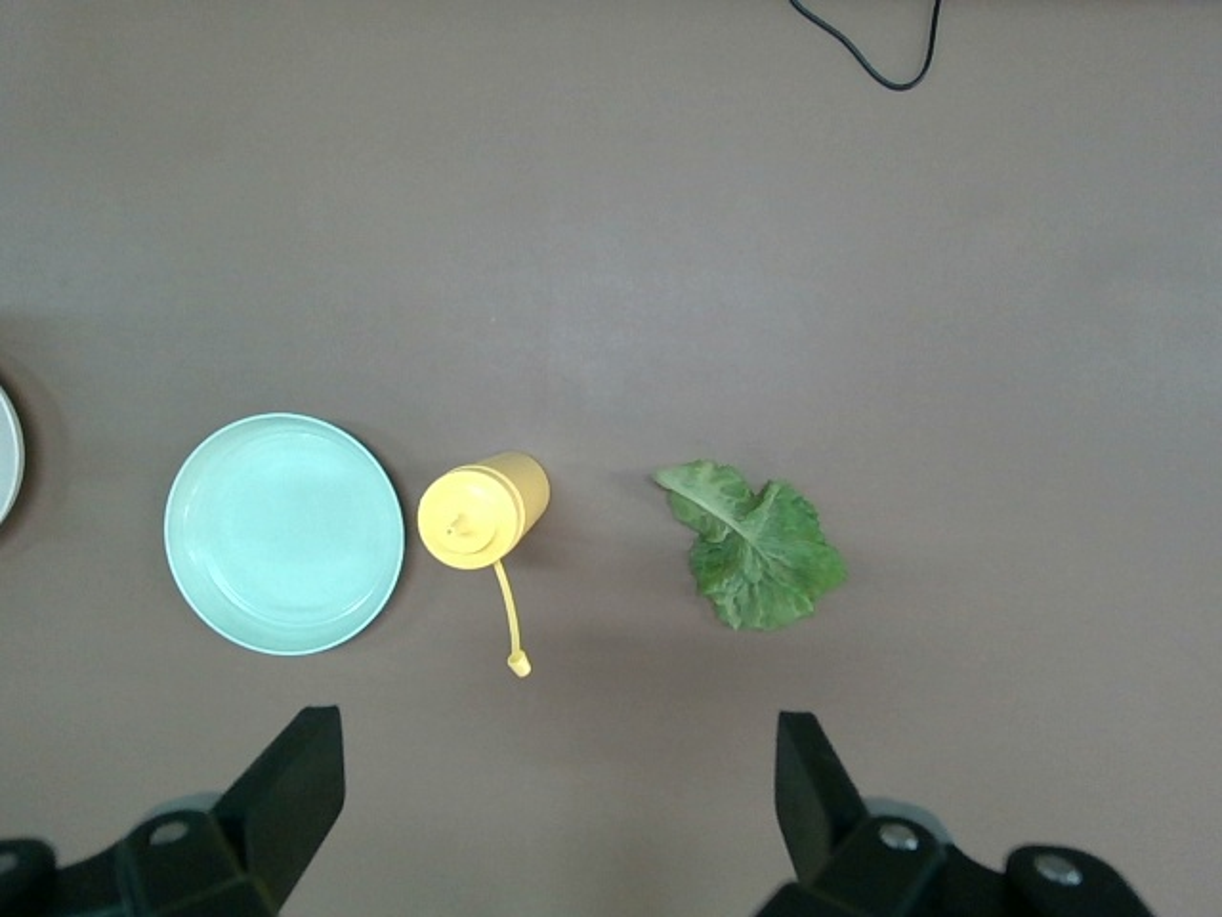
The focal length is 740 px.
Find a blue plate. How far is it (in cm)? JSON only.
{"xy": [281, 511], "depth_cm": 61.3}
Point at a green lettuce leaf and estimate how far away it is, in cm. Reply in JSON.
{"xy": [766, 562], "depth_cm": 59.6}
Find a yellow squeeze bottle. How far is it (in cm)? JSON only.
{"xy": [478, 511], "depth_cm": 44.5}
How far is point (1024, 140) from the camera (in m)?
0.586
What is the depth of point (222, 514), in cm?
61.3
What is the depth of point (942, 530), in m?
0.607
